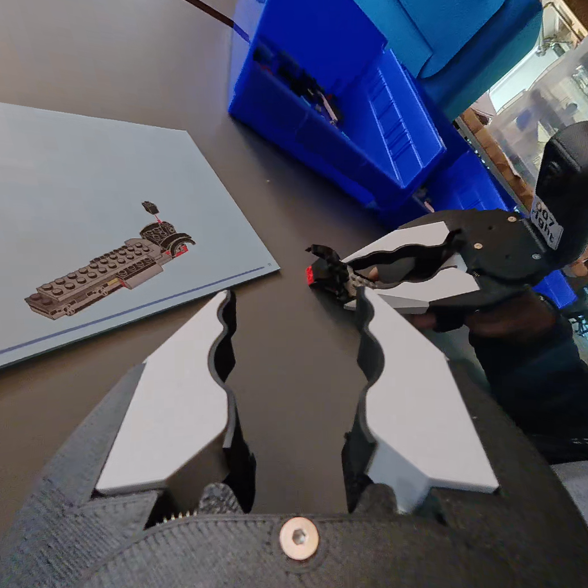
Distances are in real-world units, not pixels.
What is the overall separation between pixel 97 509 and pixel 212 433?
24mm

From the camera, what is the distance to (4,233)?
134 millimetres

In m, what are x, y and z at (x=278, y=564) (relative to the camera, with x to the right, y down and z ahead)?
(-0.002, 0.041, 0.043)

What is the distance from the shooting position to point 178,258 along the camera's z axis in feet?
0.60

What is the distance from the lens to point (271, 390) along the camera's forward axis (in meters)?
0.17

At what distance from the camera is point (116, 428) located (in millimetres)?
70

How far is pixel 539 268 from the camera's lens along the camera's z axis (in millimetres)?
239

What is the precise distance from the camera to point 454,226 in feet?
0.90

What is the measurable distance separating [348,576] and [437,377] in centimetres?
5.5

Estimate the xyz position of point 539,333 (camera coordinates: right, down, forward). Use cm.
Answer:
(24.3, 4.1, 30.6)

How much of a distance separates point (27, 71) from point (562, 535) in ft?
0.95

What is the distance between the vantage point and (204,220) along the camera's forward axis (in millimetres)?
213

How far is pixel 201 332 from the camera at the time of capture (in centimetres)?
10.4

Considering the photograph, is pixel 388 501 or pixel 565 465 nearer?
pixel 388 501

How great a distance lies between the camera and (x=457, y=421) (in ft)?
0.23

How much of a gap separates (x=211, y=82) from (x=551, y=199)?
30.4 cm

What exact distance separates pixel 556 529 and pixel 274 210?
0.849 ft

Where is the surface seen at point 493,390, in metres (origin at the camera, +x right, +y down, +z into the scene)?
(0.241, 0.119, 0.367)
